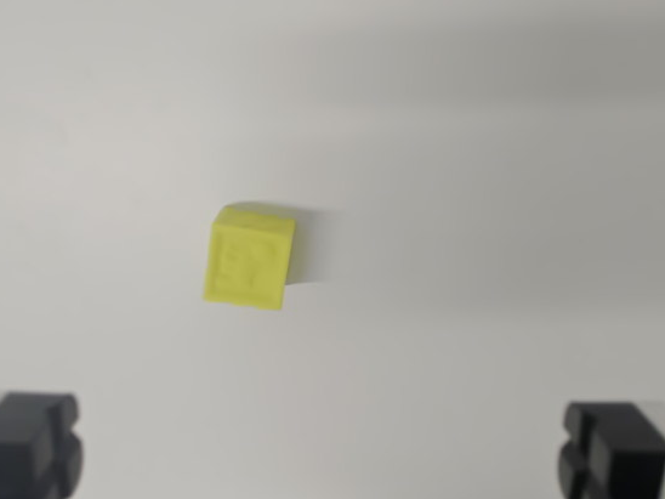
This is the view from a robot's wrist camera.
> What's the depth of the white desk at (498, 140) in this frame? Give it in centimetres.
From the viewpoint of this photo, the white desk at (498, 140) is 44.2 cm away.
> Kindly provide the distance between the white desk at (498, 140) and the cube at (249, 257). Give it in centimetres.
Measured in 3D, the distance from the white desk at (498, 140) to the cube at (249, 257) is 19.6 cm.
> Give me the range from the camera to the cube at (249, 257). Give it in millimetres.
Along the camera's viewing axis, the cube at (249, 257) is 410 mm out.
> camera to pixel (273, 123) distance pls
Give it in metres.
Looking through the camera, pixel (273, 123) is about 0.435 m away.
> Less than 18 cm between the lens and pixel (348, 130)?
Nope.
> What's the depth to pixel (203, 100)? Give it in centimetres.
The camera is separated from pixel (203, 100) by 43.0 cm.
